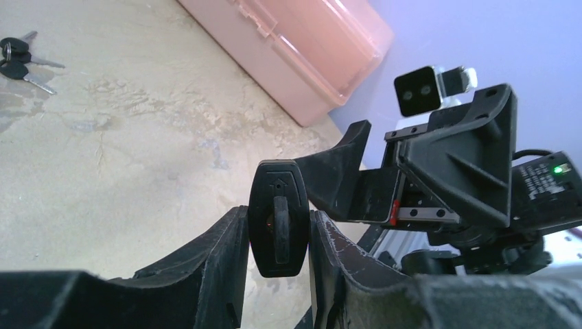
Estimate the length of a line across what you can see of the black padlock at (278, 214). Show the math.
Real size ≈ 5.5 cm
Opposite edges: (278, 160), (278, 276)
Size in pixels = 276 − 160 = 116 px
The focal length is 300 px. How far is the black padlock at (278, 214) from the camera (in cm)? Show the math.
Distance from the camera = focal length × real size / size in pixels = 300 × 5.5 / 116 = 14.2 cm
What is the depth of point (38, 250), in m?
0.268
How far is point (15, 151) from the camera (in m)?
0.293
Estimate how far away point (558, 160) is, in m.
0.224
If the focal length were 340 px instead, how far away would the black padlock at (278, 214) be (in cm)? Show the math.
Distance from the camera = focal length × real size / size in pixels = 340 × 5.5 / 116 = 16.1 cm
